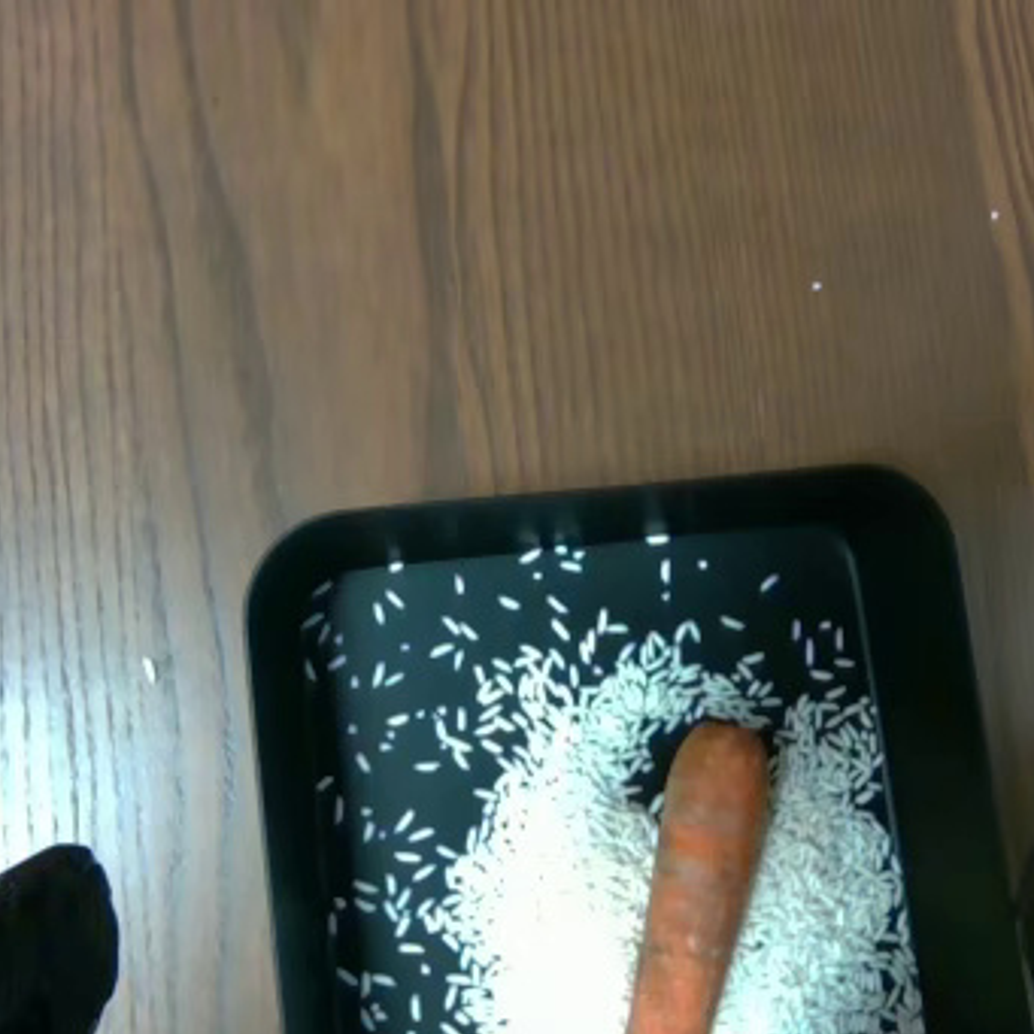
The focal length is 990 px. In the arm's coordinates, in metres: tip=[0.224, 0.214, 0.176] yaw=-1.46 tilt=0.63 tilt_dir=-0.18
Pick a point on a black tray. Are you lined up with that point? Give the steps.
Black tray: at (289, 729)
Where the gripper would land, going straight down: (422, 761)
Offset right in the image ≈ -0.035 m
Offset up in the image ≈ 0.009 m
Image right, in the arm's axes = (cos(yaw), sin(yaw)) = (cos(-1.46), sin(-1.46)) = (0.111, -0.994)
Image up, in the arm's axes = (-sin(yaw), cos(yaw)) = (0.994, 0.111)
Move = offset right × image right + offset up × image up = -0.035 × (0.111, -0.994) + 0.009 × (0.994, 0.111) = (0.005, 0.036) m
New position = tip + move = (0.224, 0.214) + (0.005, 0.036) = (0.229, 0.250) m
Distance to move = √(0.005² + 0.036²) = 0.036 m
Lined up (within 0.02 m)? 0.036 ≥ 0.02, so no
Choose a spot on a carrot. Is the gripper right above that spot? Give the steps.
Carrot: at (692, 908)
Where the gripper would land, going straight down: (422, 761)
Offset right in the image ≈ 0.069 m
Offset up in the image ≈ -0.036 m
Image right, in the arm's axes = (cos(yaw), sin(yaw)) = (cos(-1.46), sin(-1.46)) = (0.111, -0.994)
Image up, in the arm's axes = (-sin(yaw), cos(yaw)) = (0.994, 0.111)
Move = offset right × image right + offset up × image up = 0.069 × (0.111, -0.994) + (-0.036) × (0.994, 0.111) = (-0.028, -0.073) m
New position = tip + move = (0.224, 0.214) + (-0.028, -0.073) = (0.196, 0.141) m
Distance to move = √((-0.028)² + (-0.073)²) = 0.078 m
Lined up (within 0.02 m)? 0.078 ≥ 0.02, so no
